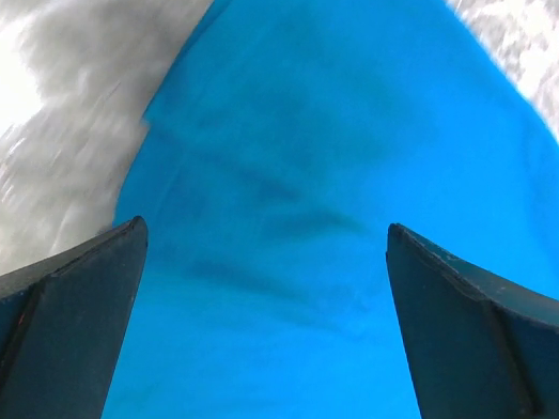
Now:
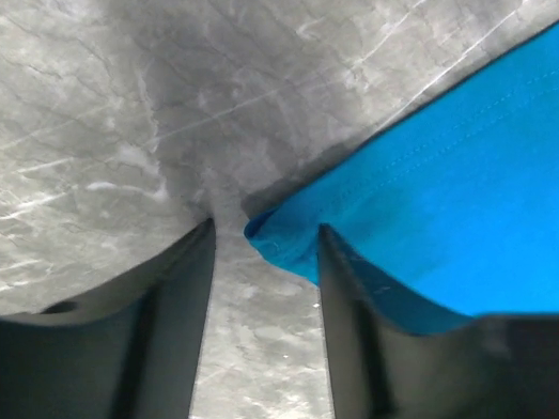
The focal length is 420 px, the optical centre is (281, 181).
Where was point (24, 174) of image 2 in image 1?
out of view
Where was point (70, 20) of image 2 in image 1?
out of view
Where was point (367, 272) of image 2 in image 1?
on the gripper
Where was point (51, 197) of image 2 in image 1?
out of view
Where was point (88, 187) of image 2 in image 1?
out of view
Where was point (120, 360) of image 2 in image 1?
on the gripper
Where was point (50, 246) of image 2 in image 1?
out of view
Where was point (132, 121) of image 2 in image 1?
out of view
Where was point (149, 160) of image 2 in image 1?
out of view
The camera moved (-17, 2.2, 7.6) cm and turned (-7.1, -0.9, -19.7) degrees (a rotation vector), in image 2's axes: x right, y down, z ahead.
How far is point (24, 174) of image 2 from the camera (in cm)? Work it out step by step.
Match in image 1: out of view, so can't triangulate
Estimated depth ≈ 12.5 cm
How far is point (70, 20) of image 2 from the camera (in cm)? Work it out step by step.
Match in image 1: out of view, so can't triangulate
Estimated depth ≈ 10.0 cm
